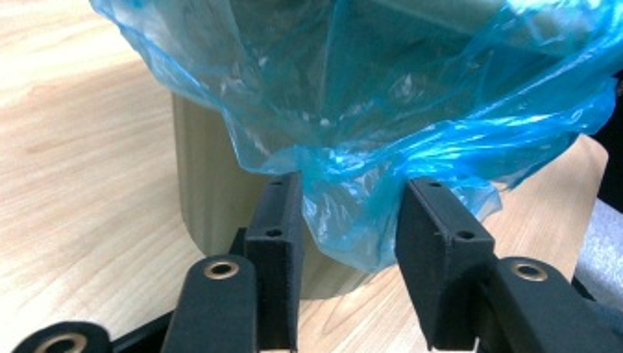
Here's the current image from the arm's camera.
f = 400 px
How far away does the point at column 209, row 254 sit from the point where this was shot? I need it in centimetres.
24.7 centimetres
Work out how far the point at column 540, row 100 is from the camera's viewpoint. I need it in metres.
0.097 metres
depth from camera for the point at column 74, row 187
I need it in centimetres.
26.2 centimetres
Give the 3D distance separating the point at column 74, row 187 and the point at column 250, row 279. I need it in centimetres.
24.2 centimetres
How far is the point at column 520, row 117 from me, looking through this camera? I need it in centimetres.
10.4 centimetres
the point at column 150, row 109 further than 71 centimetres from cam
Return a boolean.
false
